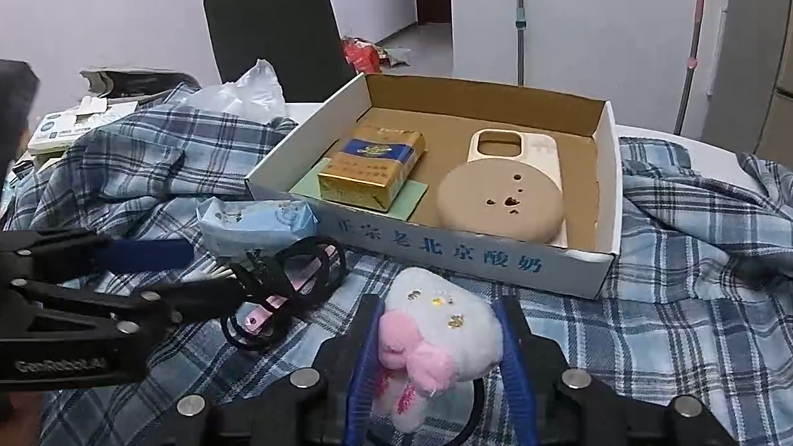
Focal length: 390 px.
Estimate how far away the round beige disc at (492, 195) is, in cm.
23.8
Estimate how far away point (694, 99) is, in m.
1.08
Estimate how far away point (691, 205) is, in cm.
23.2
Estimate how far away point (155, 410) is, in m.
0.15
